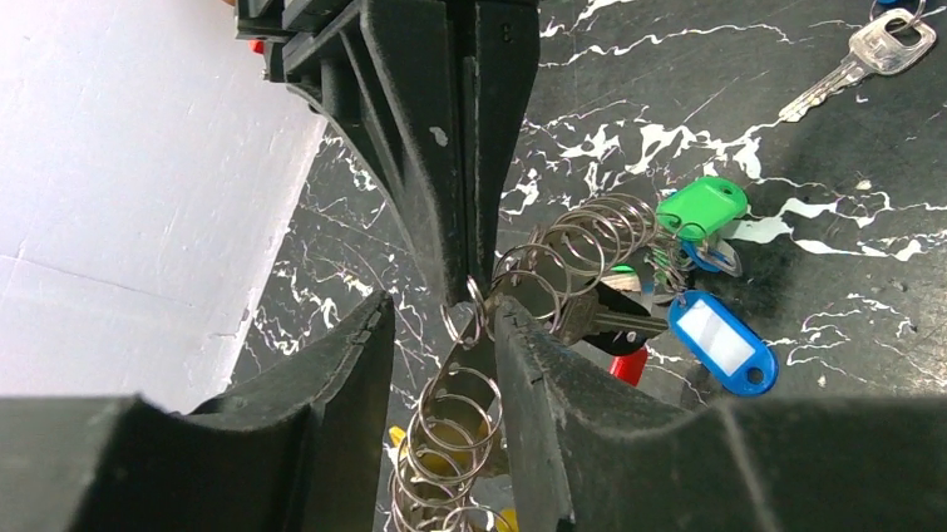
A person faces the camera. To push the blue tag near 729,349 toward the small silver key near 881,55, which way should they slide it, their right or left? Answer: left
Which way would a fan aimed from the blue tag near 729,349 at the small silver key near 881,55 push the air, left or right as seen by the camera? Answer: right
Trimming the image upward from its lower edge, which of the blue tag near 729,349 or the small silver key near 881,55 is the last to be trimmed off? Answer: the small silver key
